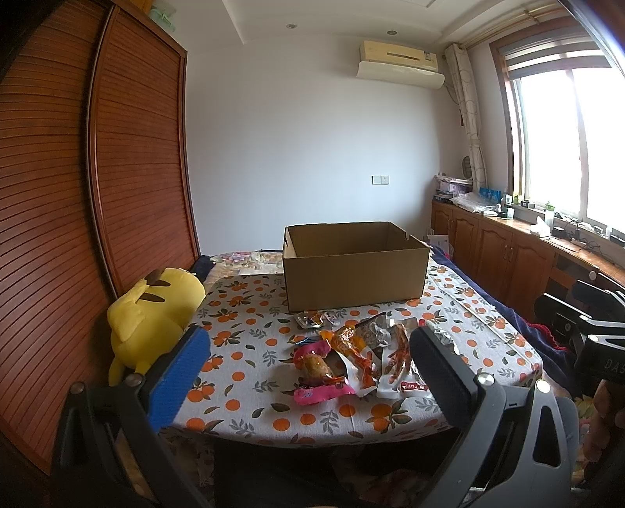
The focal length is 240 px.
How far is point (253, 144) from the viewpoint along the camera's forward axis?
77.68 inches

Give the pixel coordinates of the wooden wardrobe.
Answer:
(78,195)

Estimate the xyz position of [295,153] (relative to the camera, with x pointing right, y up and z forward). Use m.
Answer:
(-0.136, 0.959, 2.027)

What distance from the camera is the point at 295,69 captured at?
5.617 ft

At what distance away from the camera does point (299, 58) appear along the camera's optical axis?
166.7 cm

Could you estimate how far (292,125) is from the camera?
75.93 inches

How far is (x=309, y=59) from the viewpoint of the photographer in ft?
5.501

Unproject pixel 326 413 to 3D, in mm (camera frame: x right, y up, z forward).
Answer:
(20, -197, 262)

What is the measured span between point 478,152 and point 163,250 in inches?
98.61

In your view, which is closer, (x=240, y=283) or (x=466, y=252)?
(x=240, y=283)

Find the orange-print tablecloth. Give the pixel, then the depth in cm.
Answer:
(242, 352), 37.6 cm

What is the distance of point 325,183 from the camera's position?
7.040 ft

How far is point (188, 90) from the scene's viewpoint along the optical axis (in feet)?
5.569

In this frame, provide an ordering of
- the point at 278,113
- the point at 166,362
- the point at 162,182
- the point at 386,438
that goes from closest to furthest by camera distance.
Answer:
the point at 166,362, the point at 386,438, the point at 162,182, the point at 278,113

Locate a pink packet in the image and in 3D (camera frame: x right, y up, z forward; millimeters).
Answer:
(320, 393), at (12, -166, 267)

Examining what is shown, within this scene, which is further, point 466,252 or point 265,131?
point 265,131

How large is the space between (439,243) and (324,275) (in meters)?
1.993

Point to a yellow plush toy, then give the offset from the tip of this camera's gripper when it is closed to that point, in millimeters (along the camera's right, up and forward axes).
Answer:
(152, 317), offset (-447, -127, 429)

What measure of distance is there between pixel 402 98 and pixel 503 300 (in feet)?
6.584

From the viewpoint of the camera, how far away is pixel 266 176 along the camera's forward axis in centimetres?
209.1

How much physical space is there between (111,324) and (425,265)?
2.634 ft
